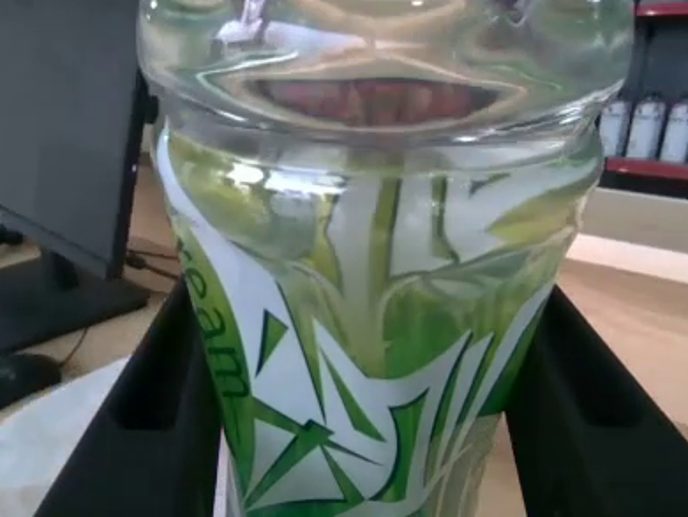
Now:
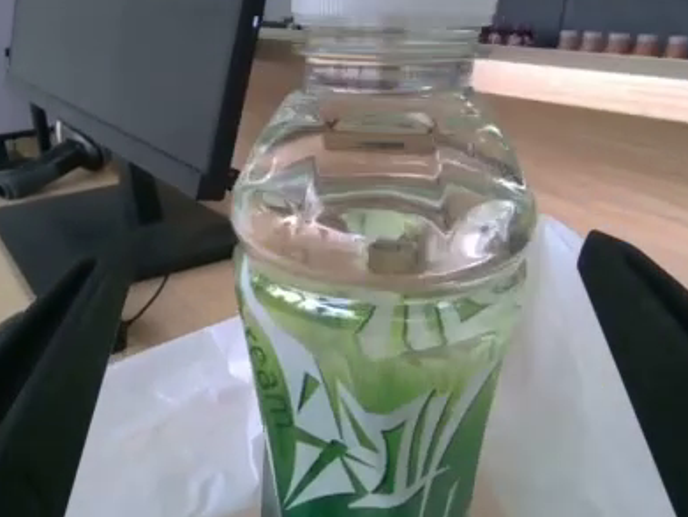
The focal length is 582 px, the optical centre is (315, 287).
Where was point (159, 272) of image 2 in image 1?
[80, 325]
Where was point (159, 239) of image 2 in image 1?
[78, 301]
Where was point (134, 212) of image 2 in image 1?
[56, 282]
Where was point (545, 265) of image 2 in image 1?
hidden
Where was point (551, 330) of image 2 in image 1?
hidden
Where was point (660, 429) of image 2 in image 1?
on the gripper
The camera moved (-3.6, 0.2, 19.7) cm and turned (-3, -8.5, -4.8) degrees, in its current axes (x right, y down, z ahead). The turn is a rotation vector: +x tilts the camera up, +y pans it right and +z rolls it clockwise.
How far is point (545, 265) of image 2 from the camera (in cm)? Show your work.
In image 1: hidden, so can't triangulate
Estimated depth ≈ 20.2 cm
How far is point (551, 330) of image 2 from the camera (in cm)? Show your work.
In image 1: hidden, so can't triangulate
Estimated depth ≈ 19.1 cm
